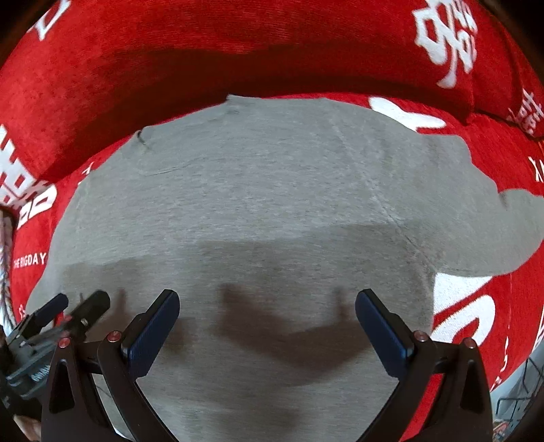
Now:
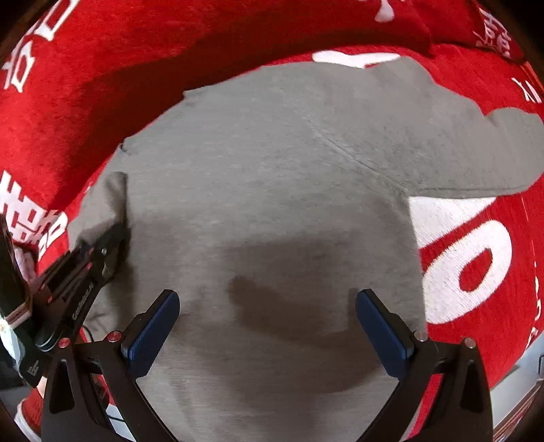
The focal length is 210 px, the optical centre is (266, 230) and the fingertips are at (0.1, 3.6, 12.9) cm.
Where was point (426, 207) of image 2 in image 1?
[443, 283]
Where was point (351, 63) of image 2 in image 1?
[405, 123]
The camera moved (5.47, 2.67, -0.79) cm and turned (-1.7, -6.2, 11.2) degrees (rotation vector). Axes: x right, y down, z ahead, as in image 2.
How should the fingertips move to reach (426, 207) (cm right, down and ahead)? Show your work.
Same point in image 1: (443, 283)
Lens distortion: too large to triangulate
Depth ≈ 12.2 cm
Right of the camera ≈ 11.8 cm
Down from the camera ≈ -1.7 cm
Offset = (right, down, depth) - fingertips = (11.8, -1.7, 12.2) - (0.1, 3.6, 12.9) = (11.7, -5.3, -0.7) cm
If I closed now, would that point be between the fingertips? no
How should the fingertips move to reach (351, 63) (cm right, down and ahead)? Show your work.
Same point in image 1: (405, 123)
Lens distortion: too large to triangulate
Depth ≈ 17.2 cm
Right of the camera ≈ 9.9 cm
Down from the camera ≈ -19.6 cm
Offset = (right, down, depth) - fingertips = (9.9, -19.6, 17.2) - (0.1, 3.6, 12.9) = (9.8, -23.2, 4.3) cm
If I closed now, would that point be between the fingertips? no
